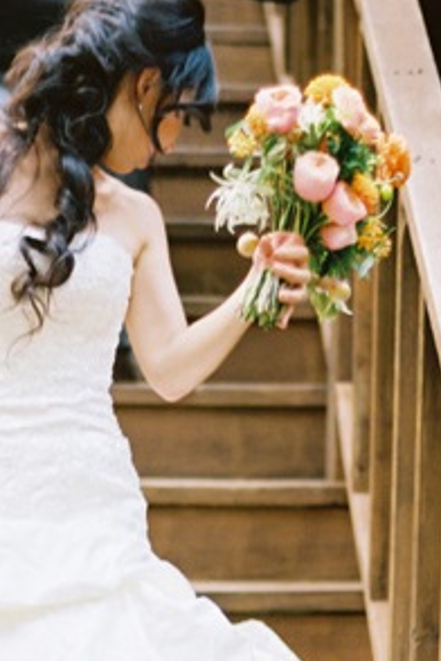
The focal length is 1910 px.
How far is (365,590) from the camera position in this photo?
3.61 meters

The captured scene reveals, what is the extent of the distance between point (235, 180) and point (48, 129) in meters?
0.28

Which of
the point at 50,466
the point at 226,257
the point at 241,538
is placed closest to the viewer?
the point at 50,466

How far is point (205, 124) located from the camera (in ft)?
9.12

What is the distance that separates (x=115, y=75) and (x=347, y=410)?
1393mm

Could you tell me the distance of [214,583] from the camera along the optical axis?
3797 millimetres

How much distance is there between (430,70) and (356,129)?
69 cm

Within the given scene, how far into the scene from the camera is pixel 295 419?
4244mm

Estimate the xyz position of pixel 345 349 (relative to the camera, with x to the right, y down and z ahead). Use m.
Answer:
(0.27, 0.04, 4.15)

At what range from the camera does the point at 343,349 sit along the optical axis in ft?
13.6

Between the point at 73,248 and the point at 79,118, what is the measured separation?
0.19 metres

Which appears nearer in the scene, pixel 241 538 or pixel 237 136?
pixel 237 136

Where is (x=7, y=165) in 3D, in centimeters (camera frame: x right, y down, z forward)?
(-30, -24, 275)

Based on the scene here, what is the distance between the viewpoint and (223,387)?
13.9 ft

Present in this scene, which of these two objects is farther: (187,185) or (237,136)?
(187,185)

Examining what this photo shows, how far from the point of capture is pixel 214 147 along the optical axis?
5.24m

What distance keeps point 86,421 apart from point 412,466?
27.7 inches

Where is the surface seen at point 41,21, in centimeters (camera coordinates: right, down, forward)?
(-42, -73, 459)

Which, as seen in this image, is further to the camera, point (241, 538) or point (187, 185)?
point (187, 185)

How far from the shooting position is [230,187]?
279 centimetres

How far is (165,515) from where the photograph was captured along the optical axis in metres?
3.88

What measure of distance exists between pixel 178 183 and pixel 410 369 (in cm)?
186

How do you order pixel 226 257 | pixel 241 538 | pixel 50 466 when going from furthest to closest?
pixel 226 257, pixel 241 538, pixel 50 466
